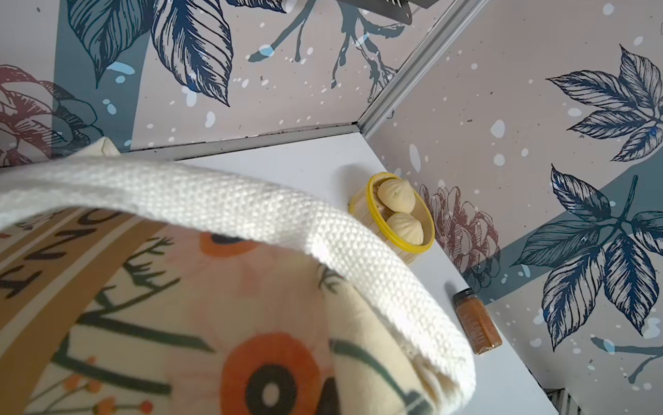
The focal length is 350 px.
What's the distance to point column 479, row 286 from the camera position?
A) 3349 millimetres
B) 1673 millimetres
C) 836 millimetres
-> C)
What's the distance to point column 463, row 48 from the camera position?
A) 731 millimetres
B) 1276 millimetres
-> A)
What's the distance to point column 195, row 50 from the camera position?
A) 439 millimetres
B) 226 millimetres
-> A)
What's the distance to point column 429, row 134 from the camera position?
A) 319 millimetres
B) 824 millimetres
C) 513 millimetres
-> B)
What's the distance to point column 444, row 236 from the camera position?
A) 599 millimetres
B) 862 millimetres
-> B)
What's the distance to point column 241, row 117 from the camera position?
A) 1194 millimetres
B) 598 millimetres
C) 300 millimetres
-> B)
